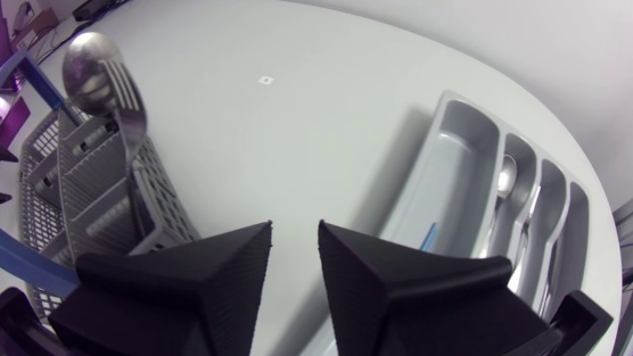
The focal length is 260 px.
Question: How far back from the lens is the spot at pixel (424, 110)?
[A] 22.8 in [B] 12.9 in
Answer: [B]

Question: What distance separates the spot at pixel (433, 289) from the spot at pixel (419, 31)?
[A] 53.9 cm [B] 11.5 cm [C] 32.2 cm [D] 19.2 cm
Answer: [A]

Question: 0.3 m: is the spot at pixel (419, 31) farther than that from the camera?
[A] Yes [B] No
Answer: [A]

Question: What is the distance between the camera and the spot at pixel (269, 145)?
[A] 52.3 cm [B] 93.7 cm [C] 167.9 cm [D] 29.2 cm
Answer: [D]

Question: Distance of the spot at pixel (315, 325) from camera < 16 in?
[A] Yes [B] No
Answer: [A]

